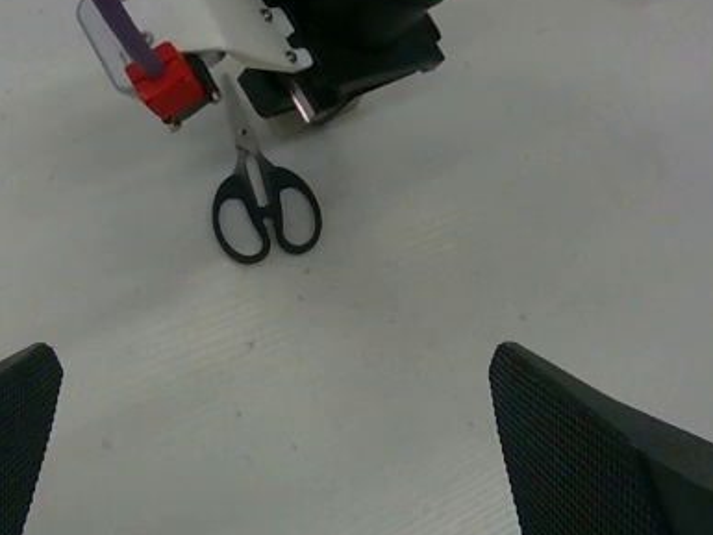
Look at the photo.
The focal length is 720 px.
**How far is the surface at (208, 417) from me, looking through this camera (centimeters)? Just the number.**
35.2

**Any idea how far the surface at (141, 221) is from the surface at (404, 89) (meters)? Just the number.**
0.175

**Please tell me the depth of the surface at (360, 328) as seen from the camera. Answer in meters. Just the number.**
0.384

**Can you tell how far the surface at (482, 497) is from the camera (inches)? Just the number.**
14.5

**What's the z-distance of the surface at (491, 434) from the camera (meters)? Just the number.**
0.381

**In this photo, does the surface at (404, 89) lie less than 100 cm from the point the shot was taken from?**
Yes

